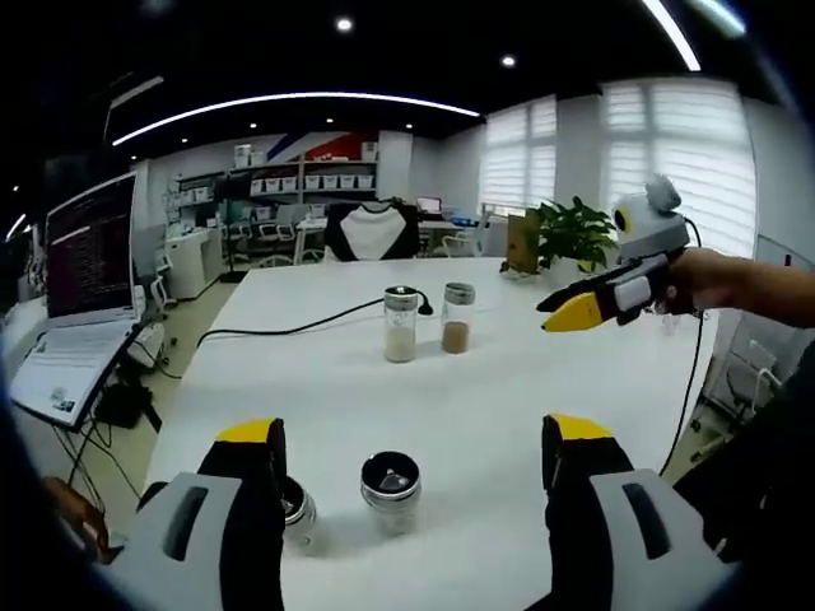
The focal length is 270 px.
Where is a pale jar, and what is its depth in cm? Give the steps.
Position in the image: (400, 325)
Edge pixels: (396, 362), (402, 287)
Apparent size = √((402 - 396)² + (362 - 287)²) = 75 px
Actual size ≈ 12.9 cm
Distance from the camera = focal length × actual size / apparent size = 270 × 12.9 / 75 = 46.4 cm
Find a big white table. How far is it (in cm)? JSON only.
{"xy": [510, 383], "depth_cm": 40.7}
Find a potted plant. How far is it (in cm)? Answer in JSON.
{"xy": [573, 237], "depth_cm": 85.0}
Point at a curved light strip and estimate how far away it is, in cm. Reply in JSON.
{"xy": [293, 96], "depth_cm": 254.5}
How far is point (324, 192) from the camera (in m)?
4.406
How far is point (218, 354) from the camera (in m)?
0.409
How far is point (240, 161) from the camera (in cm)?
354.8
